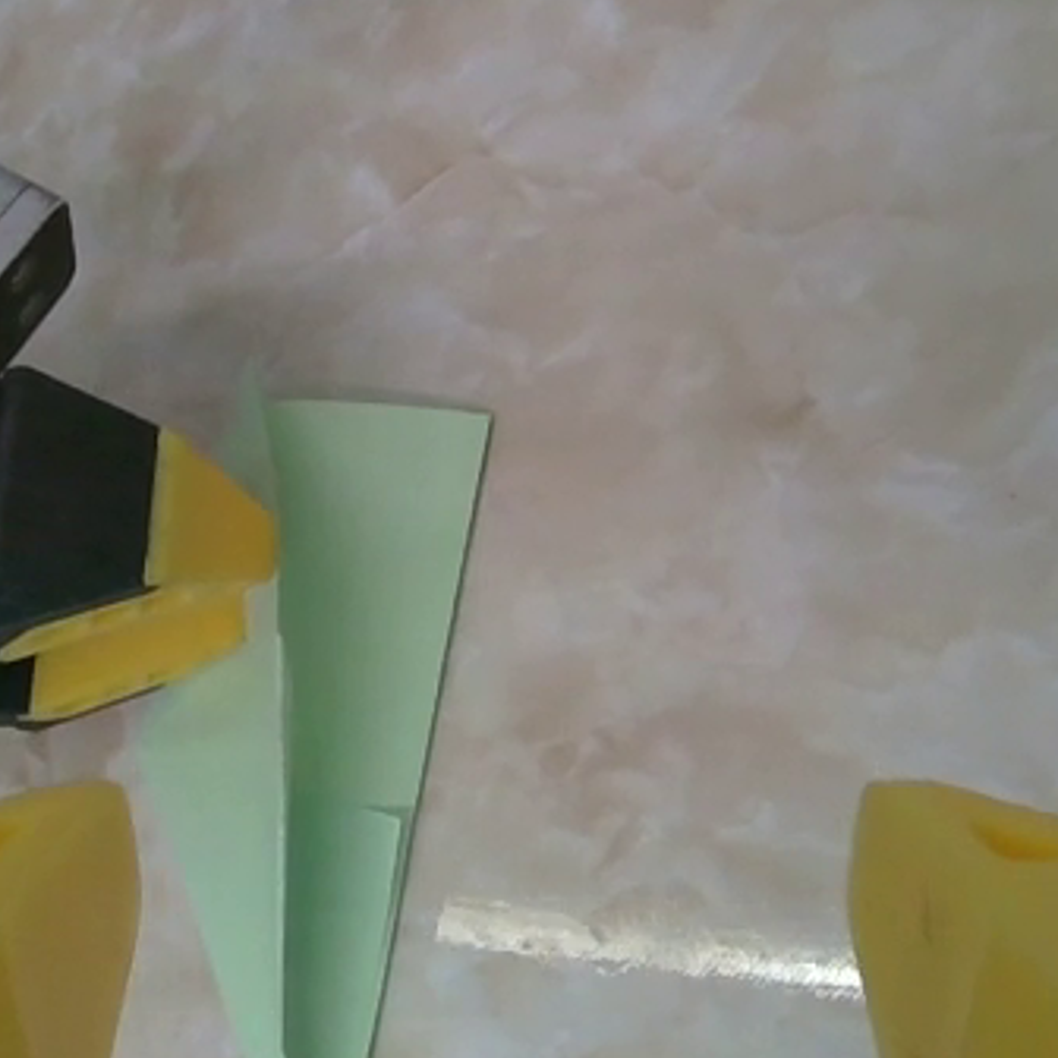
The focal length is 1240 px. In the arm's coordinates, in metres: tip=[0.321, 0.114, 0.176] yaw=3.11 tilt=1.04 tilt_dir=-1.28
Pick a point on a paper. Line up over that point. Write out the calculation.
Paper: at (288, 750)
Going straight down, the gripper lands at: (932, 960)
Offset right in the picture ≈ -0.149 m
Offset up in the picture ≈ 0.052 m
Picture right, in the arm's axes = (cos(yaw), sin(yaw)) = (cos(3.11), sin(3.11)) = (-1.000, 0.032)
Picture up, in the arm's axes = (-sin(yaw), cos(yaw)) = (-0.032, -1.000)
Move = offset right × picture right + offset up × picture up = -0.149 × (-1.000, 0.032) + 0.052 × (-0.032, -1.000) = (0.147, -0.057) m
New position = tip + move = (0.321, 0.114) + (0.147, -0.057) = (0.468, 0.057) m
Distance to move = √(0.147² + (-0.057)²) = 0.158 m
Lined up before the move (within 0.02 m)? 0.158 ≥ 0.02, so no
